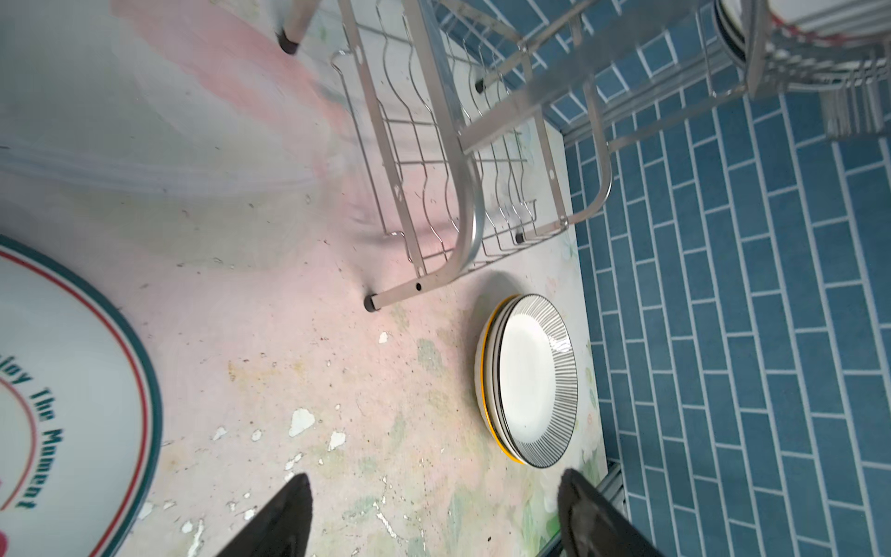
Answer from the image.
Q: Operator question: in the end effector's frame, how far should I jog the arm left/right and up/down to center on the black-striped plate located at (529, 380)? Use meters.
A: right 0.132 meters, down 0.208 meters
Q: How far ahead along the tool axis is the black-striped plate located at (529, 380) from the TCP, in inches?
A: about 11.0 inches
